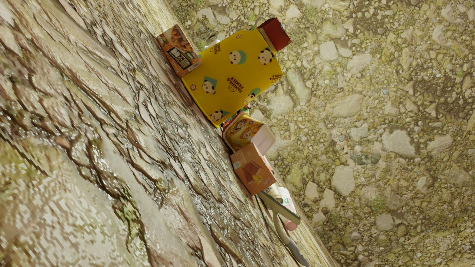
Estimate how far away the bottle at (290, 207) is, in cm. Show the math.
Edge pixels: (285, 187), (289, 230)
Physical size ≈ 15.4 cm
Size in the image = √((289 − 285)² + (230 − 187)²) = 43 px
Focal length ≈ 340 px
Distance from the camera = focal length × physical size ÷ size in the image = 340 × 15.4 ÷ 43 = 121.8 cm
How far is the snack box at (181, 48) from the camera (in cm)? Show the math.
Edge pixels: (166, 30), (191, 71)
Physical size ≈ 13.3 cm
Size in the image = √((191 − 166)² + (71 − 30)²) = 48 px
Distance from the camera = focal length × physical size ÷ size in the image = 340 × 13.3 ÷ 48 = 94.2 cm
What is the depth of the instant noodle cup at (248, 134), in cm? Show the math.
Edge pixels: (234, 117), (264, 155)
Physical size ≈ 14.4 cm
Size in the image = √((264 − 234)² + (155 − 117)²) = 48 px
Distance from the camera = focal length × physical size ÷ size in the image = 340 × 14.4 ÷ 48 = 102.0 cm
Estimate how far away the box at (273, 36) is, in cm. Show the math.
Edge pixels: (265, 21), (284, 47)
Physical size ≈ 9.7 cm
Size in the image = √((284 − 265)² + (47 − 21)²) = 32 px
Distance from the camera = focal length × physical size ÷ size in the image = 340 × 9.7 ÷ 32 = 103.1 cm
